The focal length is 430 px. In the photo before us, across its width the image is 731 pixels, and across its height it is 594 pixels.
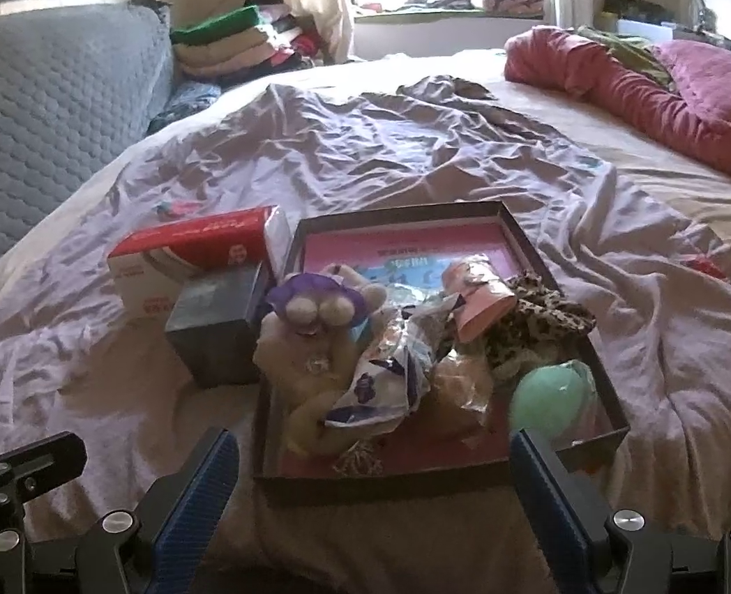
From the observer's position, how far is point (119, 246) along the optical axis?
15.32 inches

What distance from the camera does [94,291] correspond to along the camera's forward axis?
1.538 feet

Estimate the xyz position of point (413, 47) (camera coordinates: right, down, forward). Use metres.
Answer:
(0.326, -1.781, 2.696)

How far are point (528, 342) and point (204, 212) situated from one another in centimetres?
52.4

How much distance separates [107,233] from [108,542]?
67.3 cm

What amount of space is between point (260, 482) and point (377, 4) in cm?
358.0

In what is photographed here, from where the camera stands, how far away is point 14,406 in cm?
31.7

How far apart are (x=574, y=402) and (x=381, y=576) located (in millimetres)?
157

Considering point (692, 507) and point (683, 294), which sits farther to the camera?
point (683, 294)

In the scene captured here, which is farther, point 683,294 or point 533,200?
point 533,200

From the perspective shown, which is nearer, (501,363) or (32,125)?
(501,363)

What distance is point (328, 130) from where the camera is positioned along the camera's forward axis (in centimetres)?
82.8

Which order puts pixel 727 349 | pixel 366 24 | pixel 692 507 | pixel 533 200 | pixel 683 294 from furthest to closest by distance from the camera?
pixel 366 24
pixel 533 200
pixel 683 294
pixel 727 349
pixel 692 507

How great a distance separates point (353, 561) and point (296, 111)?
857mm

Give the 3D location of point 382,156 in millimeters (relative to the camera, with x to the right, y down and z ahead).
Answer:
(27, -231, 682)

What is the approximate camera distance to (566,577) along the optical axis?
0.216ft

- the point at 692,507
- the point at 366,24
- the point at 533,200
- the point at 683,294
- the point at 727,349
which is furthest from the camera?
the point at 366,24

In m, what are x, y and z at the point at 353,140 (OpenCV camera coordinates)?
(-0.022, -0.288, 0.759)

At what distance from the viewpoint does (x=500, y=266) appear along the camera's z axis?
1.304 ft

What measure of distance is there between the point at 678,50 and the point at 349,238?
3.778 ft

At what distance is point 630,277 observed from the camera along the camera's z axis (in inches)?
13.17

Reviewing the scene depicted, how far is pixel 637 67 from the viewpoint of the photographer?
84.8 cm

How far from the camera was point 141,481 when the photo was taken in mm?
252
